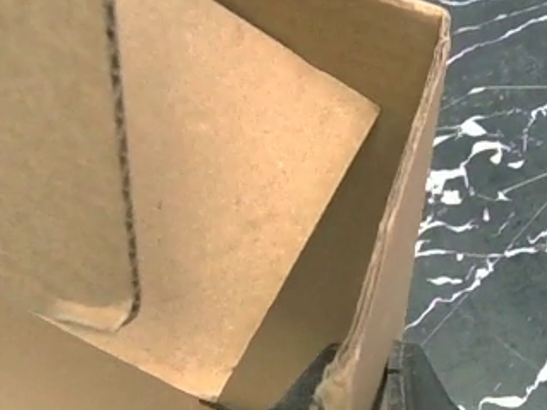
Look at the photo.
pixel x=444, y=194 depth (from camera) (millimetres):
288
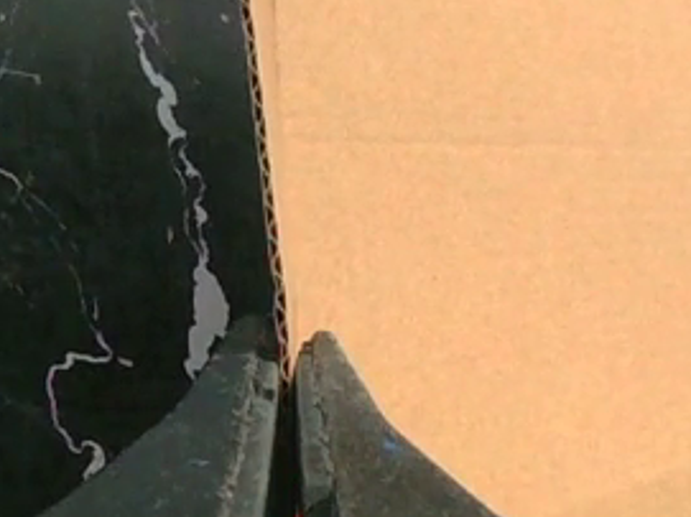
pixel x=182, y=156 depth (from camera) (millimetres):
283
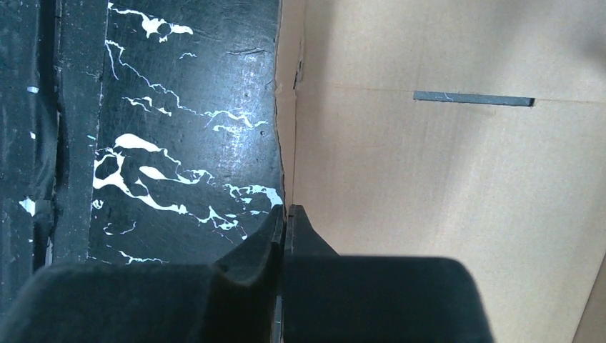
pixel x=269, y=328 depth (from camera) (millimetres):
62
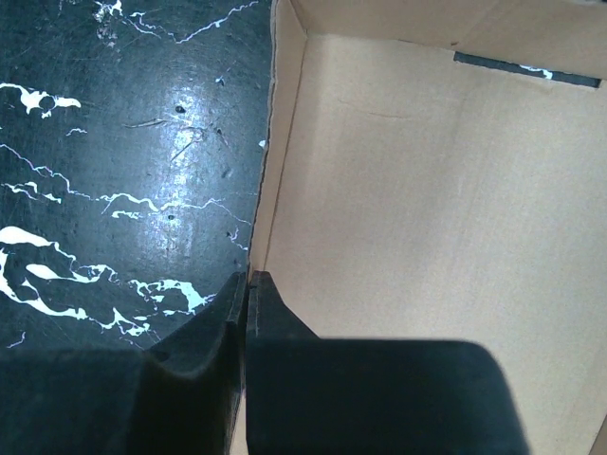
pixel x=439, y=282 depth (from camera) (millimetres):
191
